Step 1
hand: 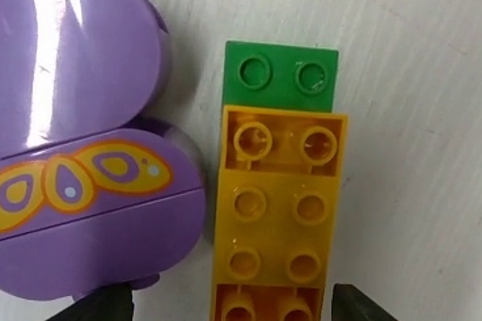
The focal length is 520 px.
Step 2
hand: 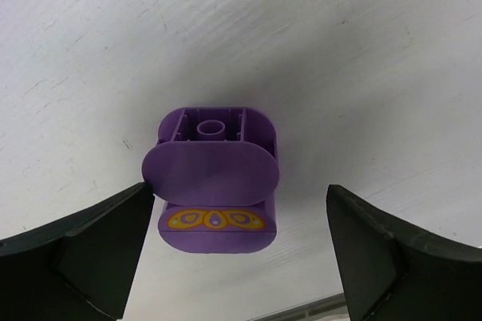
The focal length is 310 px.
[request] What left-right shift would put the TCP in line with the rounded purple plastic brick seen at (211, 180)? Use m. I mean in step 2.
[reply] 0.012 meters left
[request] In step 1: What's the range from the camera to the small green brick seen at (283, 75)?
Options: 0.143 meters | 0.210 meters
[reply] 0.143 meters
